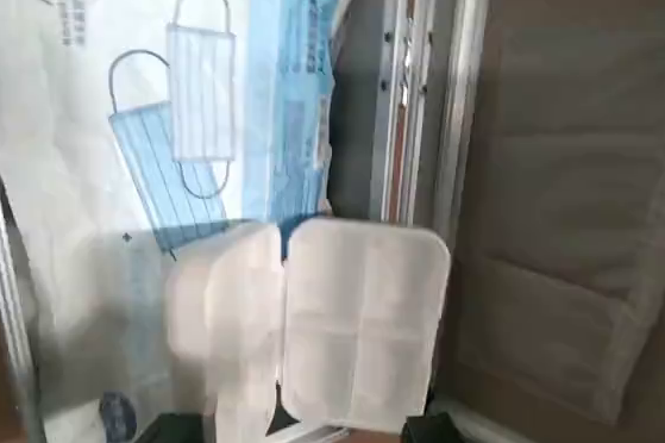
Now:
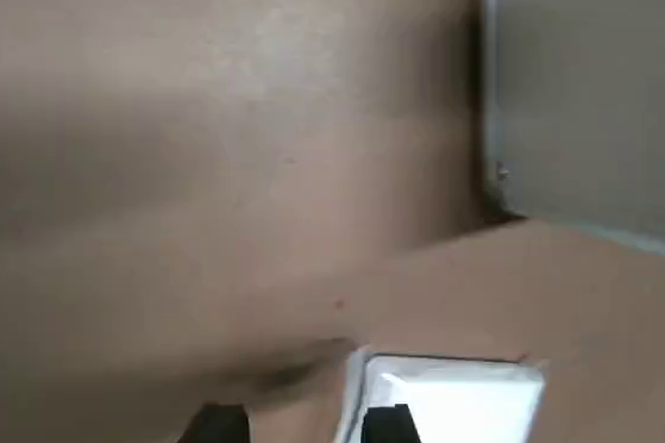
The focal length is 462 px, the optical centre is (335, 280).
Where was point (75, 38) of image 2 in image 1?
out of view
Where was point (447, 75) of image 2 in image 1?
out of view
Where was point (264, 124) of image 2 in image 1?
out of view
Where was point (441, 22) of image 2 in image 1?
out of view
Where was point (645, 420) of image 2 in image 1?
out of view
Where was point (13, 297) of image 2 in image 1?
out of view
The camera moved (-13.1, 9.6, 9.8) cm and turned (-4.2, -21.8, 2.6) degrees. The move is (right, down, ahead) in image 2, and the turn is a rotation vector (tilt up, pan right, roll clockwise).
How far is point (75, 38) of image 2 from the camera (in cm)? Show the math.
In image 1: out of view, so can't triangulate
Depth ~ 13.8 cm
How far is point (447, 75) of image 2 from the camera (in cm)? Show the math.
In image 1: out of view, so can't triangulate
Depth ~ 18.3 cm
